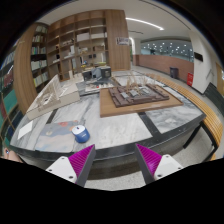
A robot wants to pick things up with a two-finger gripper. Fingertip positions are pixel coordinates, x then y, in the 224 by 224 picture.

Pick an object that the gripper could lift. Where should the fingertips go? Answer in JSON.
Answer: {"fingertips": [[73, 139], [88, 130]]}

